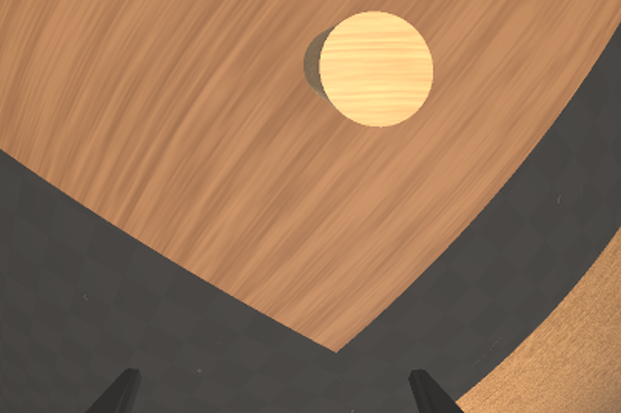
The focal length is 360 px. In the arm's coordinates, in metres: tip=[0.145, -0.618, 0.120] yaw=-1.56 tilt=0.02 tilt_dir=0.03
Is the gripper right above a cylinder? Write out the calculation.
Cylinder: pixel (370, 68)
Spot straight below the gripper: (274, 249)
Gap right in the picture ≈ 0.027 m
Gap up in the picture ≈ 0.091 m
Picture right, in the arm's axes = (cos(yaw), sin(yaw)) = (cos(-1.56), sin(-1.56)) = (0.011, -1.000)
Picture up, in the arm's axes = (-sin(yaw), cos(yaw)) = (1.000, 0.011)
Move = gap right · picture right + gap up · picture up = 0.027 · (0.011, -1.000) + 0.091 · (1.000, 0.011) = (0.091, -0.026) m
New position = tip + move = (0.145, -0.618) + (0.091, -0.026) = (0.236, -0.644) m
Distance to move = √(0.091² + (-0.026)²) = 0.095 m
Lined up (within 0.02 m)? 0.095 ≥ 0.02, so no
